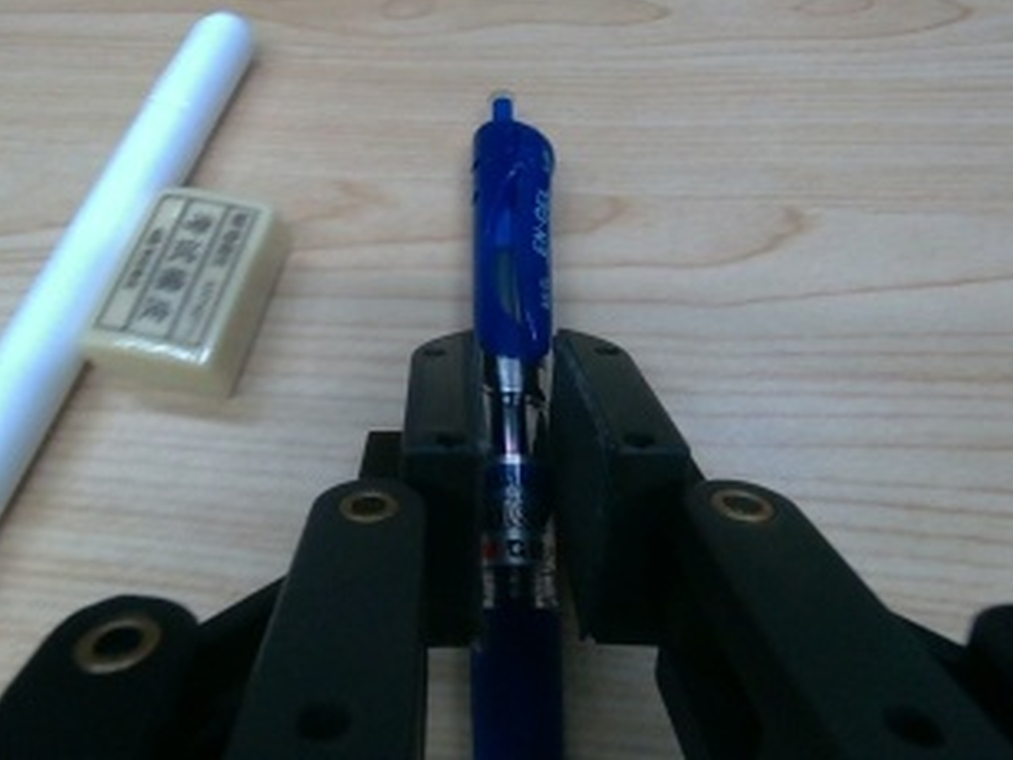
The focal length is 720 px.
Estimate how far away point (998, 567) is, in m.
0.10
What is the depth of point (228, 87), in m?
0.14
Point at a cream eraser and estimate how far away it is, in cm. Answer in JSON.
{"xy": [185, 287], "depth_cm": 11.3}
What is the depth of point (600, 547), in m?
0.08
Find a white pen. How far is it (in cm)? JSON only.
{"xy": [24, 366], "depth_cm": 10.9}
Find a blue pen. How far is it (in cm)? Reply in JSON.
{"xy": [514, 281], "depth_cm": 9.9}
